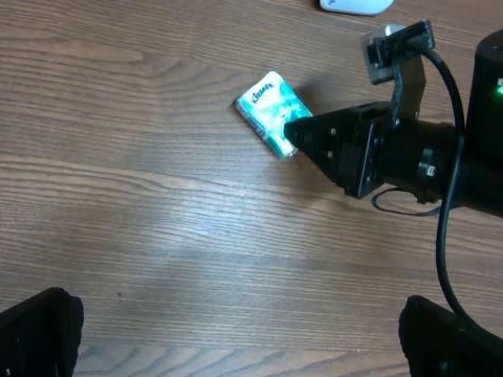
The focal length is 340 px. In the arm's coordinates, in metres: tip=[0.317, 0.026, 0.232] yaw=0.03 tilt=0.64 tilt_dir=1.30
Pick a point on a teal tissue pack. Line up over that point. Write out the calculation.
Teal tissue pack: pixel (270, 106)
Spot straight below the gripper: (181, 260)
Error right in the picture: about 0.081 m
Error up in the picture: about 0.153 m
Picture right, in the arm's axes = (cos(yaw), sin(yaw)) = (cos(0.03), sin(0.03)) = (1.000, 0.030)
Picture up, in the arm's axes = (-sin(yaw), cos(yaw)) = (-0.030, 1.000)
Move = error right * picture right + error up * picture up = 0.081 * (1.000, 0.030) + 0.153 * (-0.030, 1.000) = (0.076, 0.155) m
Goal = tip + move = (0.317, 0.026) + (0.076, 0.155) = (0.393, 0.181) m
Distance to move = sqrt(0.076^2 + 0.155^2) = 0.173 m
Lined up to begin with (within 0.02 m)? 0.173 >= 0.02, so no
